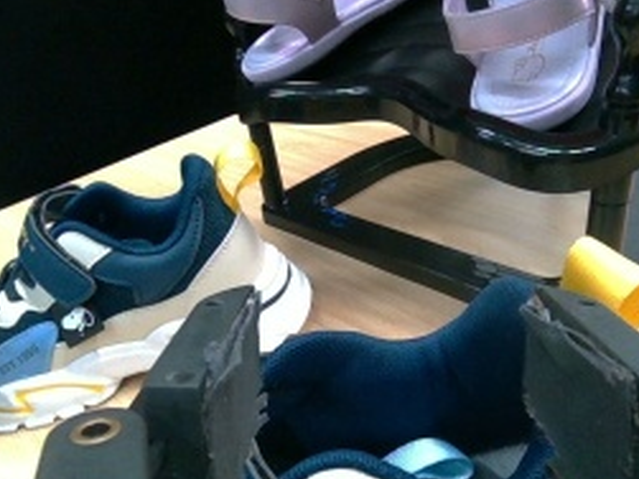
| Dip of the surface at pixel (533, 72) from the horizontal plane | 45 deg |
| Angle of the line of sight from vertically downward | 61 deg |
